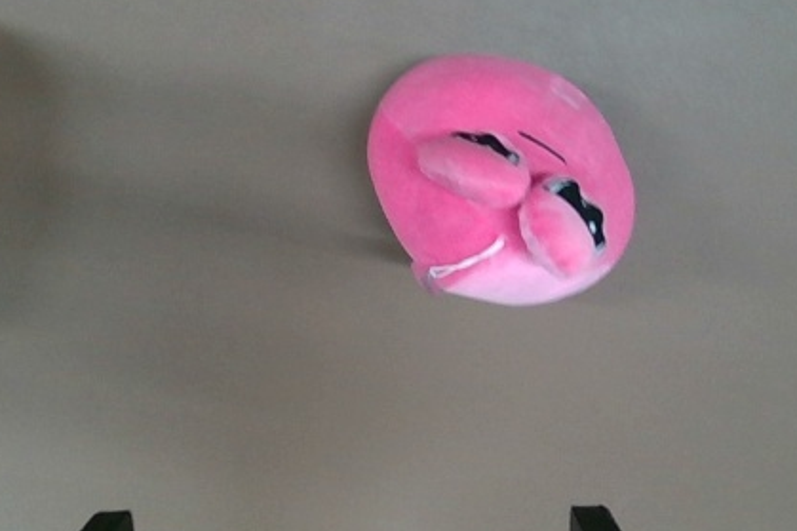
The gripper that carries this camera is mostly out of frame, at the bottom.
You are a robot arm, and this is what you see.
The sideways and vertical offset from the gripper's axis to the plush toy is 0.064 m to the right and 0.074 m up.
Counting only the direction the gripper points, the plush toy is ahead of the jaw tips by 0.224 m.
